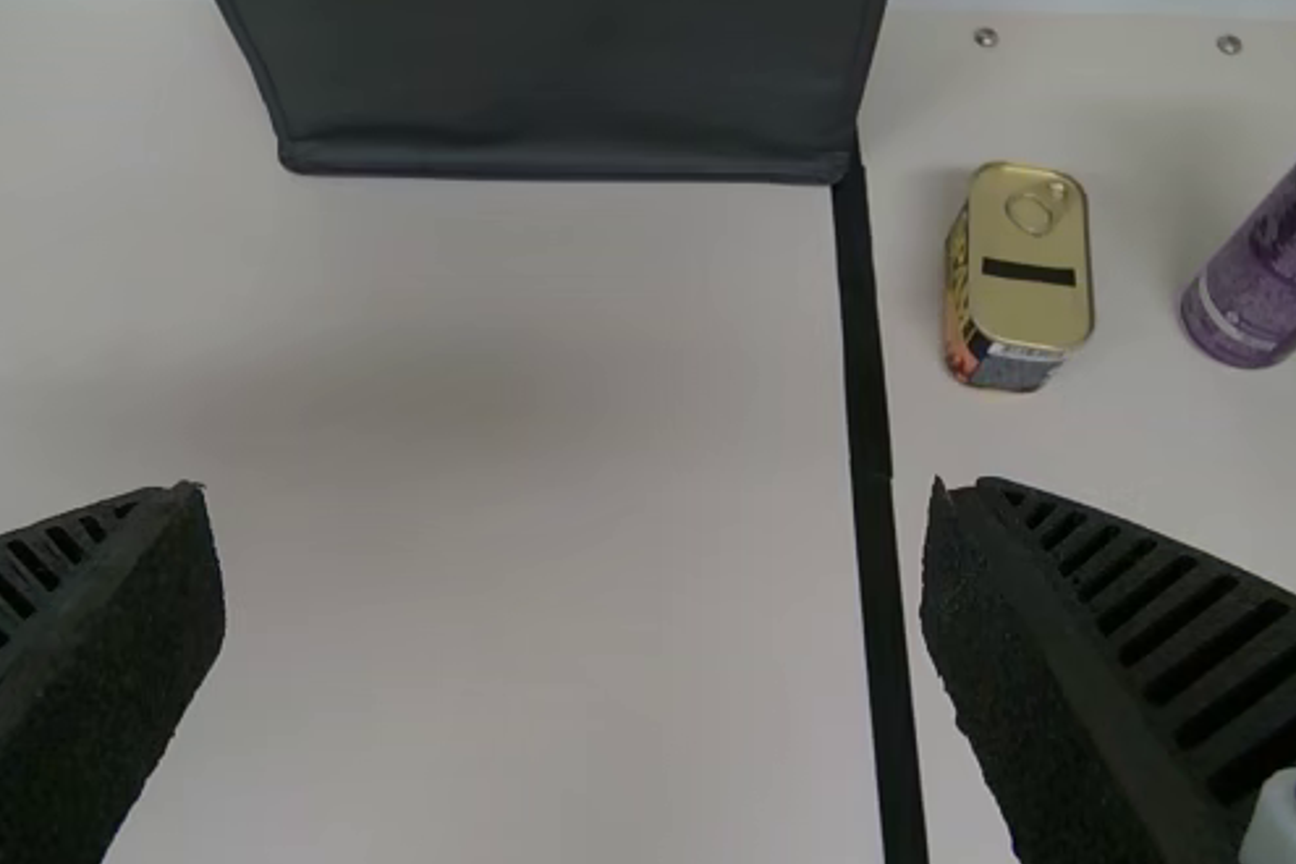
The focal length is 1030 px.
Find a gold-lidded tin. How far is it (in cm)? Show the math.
Location: (1019, 250)
Edges: (1019, 166), (1019, 391)
Apparent span = 391 - 166 = 225 px
Actual span ≈ 10.7 cm
Depth = focal length × actual span / apparent span = 1030 × 10.7 / 225 = 49.0 cm
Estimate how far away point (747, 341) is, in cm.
49.8
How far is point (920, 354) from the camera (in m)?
0.50
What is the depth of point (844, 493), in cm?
46.6
